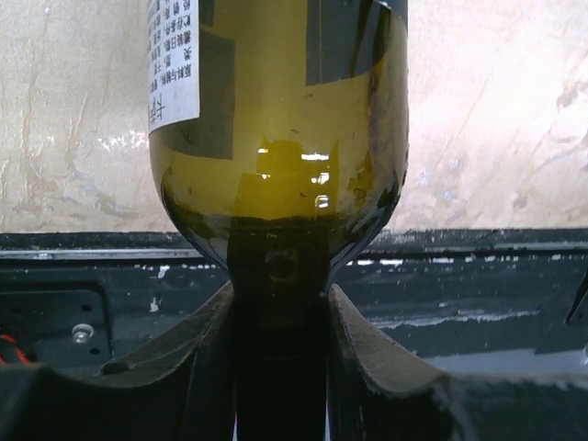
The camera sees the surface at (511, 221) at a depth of 31.3 centimeters.
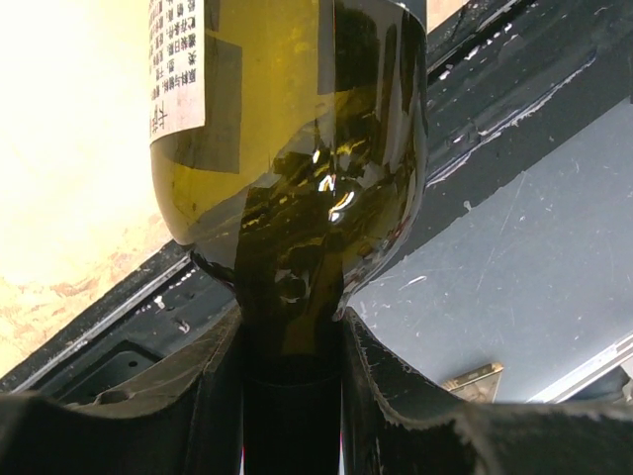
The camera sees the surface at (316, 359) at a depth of 11.1 centimeters.
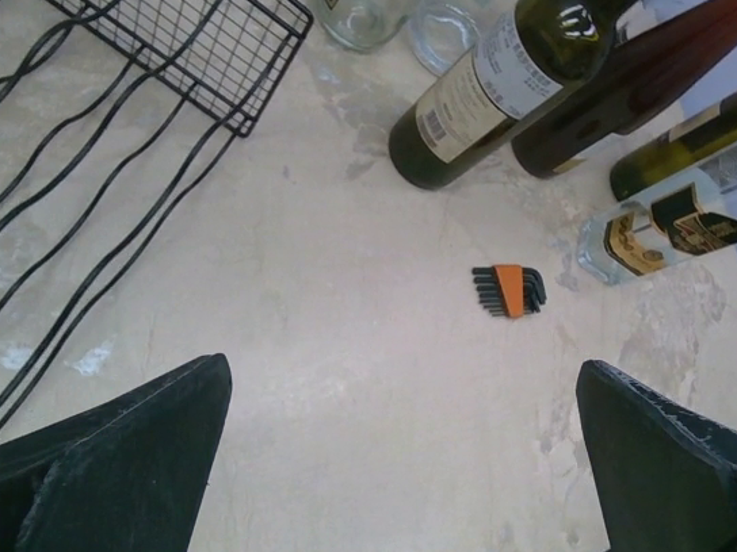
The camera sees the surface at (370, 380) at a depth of 44.8 centimeters.
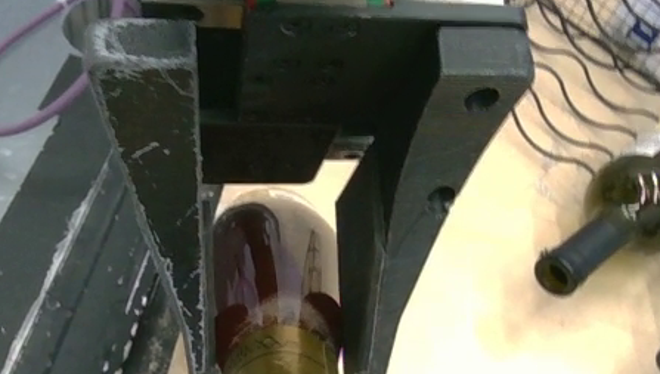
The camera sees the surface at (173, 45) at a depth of 12.4 centimeters.
